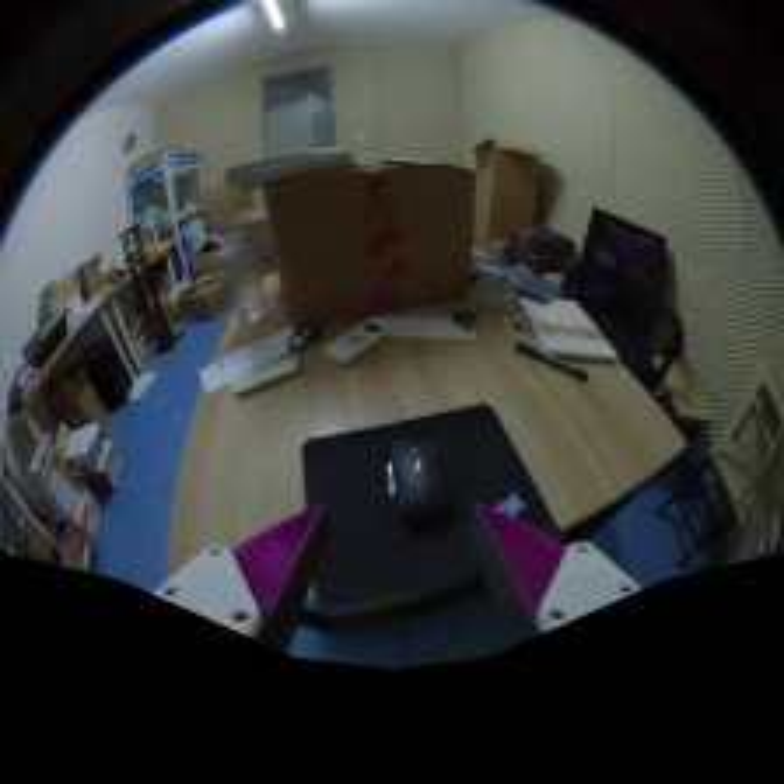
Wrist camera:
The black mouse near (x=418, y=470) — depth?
Around 300 millimeters.
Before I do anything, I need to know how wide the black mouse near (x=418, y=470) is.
Something like 57 millimeters.
